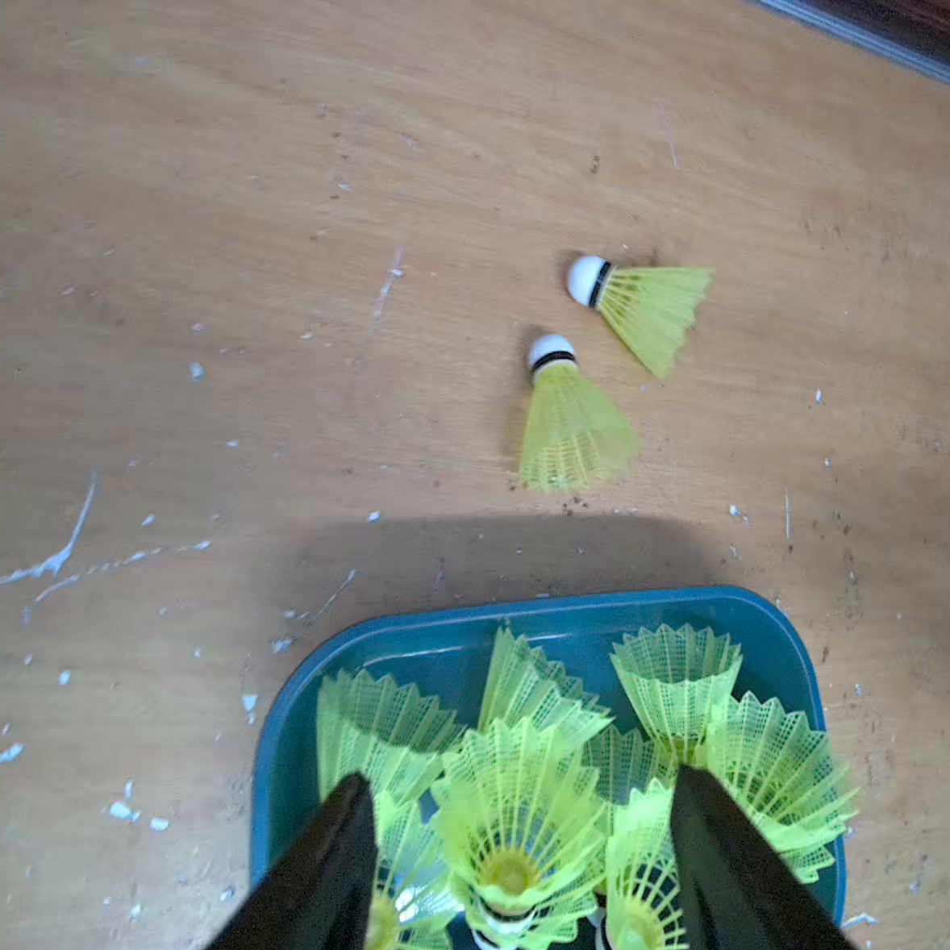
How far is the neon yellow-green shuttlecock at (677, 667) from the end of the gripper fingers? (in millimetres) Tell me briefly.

That's about 183 mm.

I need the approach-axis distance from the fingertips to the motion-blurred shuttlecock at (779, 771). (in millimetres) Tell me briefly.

98 mm.

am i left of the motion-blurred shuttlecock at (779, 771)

Yep.

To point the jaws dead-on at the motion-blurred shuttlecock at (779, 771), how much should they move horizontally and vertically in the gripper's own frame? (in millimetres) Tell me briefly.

The gripper should go 119 mm right and 124 mm down.

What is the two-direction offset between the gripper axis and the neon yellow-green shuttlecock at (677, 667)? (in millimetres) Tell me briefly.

Shift 79 mm right and 100 mm down.

